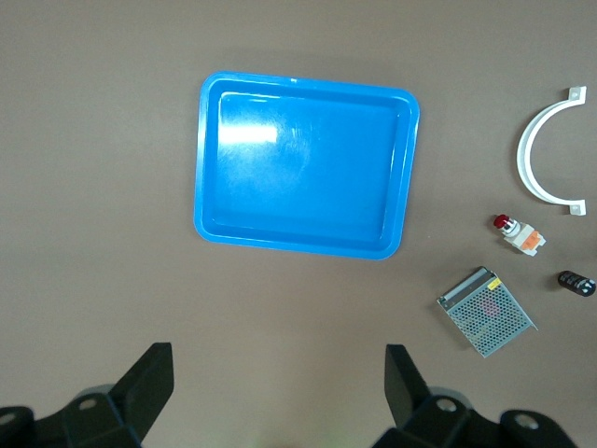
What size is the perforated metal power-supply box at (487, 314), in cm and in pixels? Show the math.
True span ≈ 12.3 cm
Edge pixels: (462, 282), (508, 341)
Apparent span = √((508 - 462)² + (341 - 282)²) = 75 px
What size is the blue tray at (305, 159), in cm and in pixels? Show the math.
True span ≈ 33.3 cm
Edge pixels: (197, 154), (409, 176)
Apparent span = √((409 - 197)² + (176 - 154)²) = 213 px
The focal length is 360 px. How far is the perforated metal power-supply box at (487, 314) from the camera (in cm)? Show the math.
Depth = focal length · true span / apparent span = 360 · 12.3 / 75 = 59.0 cm
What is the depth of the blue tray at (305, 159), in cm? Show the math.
Depth = focal length · true span / apparent span = 360 · 33.3 / 213 = 56.3 cm
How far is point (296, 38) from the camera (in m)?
0.556
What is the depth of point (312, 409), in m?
0.669
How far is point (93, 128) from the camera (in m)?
0.587
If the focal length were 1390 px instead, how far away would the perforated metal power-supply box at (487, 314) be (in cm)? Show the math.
Depth = focal length · true span / apparent span = 1390 · 12.3 / 75 = 228.0 cm
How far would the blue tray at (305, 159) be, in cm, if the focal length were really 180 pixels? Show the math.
Depth = focal length · true span / apparent span = 180 · 33.3 / 213 = 28.1 cm
